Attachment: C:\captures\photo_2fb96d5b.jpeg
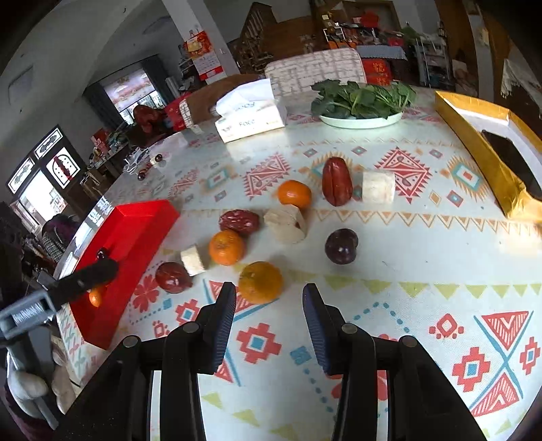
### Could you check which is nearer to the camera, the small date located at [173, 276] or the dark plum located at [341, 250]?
Closer: the dark plum

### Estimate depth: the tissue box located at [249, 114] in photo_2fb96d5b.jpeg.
0.361 m or so.

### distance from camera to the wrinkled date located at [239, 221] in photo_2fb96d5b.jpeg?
The depth is 0.203 m.

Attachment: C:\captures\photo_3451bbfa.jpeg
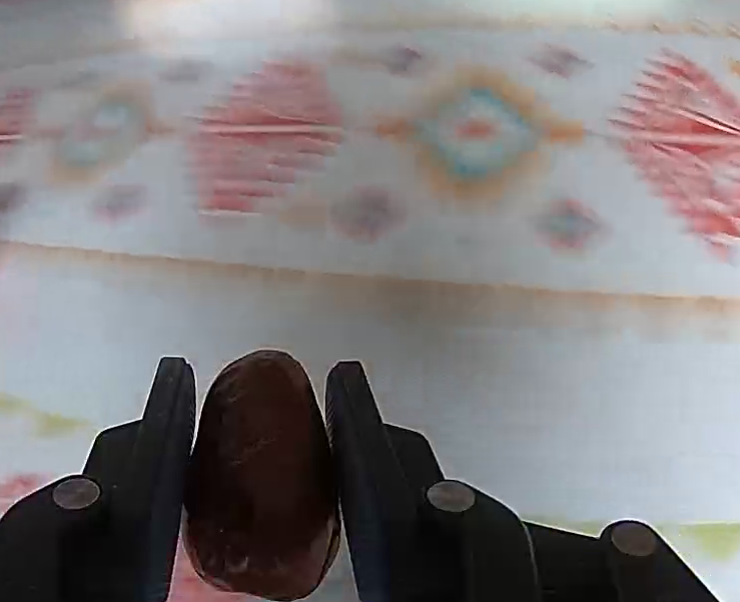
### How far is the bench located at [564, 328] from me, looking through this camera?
Roughly 0.185 m.

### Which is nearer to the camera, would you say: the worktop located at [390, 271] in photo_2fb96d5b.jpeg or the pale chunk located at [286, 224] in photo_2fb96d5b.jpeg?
Going with the worktop.

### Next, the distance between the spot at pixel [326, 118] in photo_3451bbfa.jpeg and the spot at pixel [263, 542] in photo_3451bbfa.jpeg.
It's about 0.200 m.

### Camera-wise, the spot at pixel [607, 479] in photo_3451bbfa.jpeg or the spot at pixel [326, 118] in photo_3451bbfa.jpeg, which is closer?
The spot at pixel [607, 479] in photo_3451bbfa.jpeg, it seems.

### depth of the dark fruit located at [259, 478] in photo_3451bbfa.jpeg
Approximately 0.098 m.

